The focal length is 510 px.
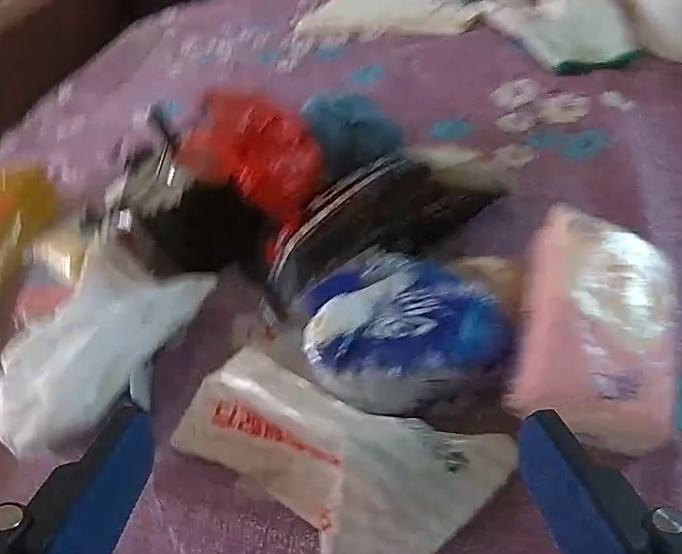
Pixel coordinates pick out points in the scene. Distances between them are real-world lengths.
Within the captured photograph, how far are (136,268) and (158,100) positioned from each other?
11.14 inches

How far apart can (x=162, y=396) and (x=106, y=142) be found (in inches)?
11.69

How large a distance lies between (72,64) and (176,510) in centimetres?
167.5

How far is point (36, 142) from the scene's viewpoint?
48.9cm

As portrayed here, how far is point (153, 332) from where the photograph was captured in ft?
0.683

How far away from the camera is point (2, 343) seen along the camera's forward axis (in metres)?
0.271

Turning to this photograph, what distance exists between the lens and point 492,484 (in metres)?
0.137

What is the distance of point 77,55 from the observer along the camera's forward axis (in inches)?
55.49

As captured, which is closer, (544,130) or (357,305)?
(357,305)

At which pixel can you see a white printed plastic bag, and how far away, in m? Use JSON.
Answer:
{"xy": [344, 462], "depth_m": 0.132}

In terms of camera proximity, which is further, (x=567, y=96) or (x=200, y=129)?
(x=567, y=96)

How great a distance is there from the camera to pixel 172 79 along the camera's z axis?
47.0cm

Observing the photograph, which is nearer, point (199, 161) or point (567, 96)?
point (199, 161)

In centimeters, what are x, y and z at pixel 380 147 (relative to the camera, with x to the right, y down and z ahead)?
(2.0, -6.6, 25.1)

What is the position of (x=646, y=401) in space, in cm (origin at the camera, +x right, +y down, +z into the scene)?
(9.3, 3.8, 13.0)

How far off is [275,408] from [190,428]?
1.77 inches

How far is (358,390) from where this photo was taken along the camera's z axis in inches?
5.75

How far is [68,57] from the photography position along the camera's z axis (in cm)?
137.8
